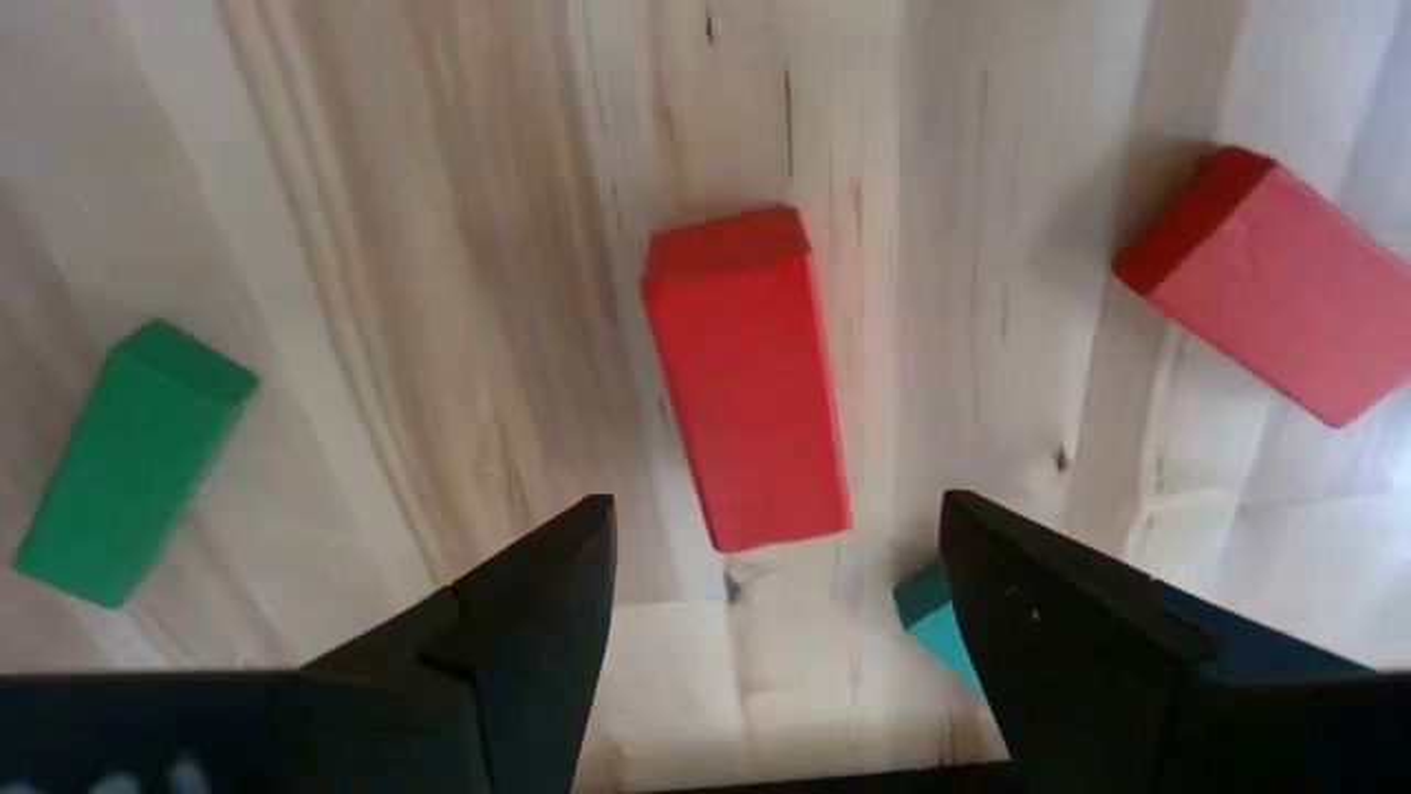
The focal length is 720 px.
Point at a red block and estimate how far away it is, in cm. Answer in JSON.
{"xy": [746, 378], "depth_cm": 12.9}
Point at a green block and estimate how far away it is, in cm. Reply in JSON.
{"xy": [133, 462], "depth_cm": 15.9}
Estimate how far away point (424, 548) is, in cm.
19.1
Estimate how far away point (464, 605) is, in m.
0.070
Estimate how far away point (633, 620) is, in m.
0.208
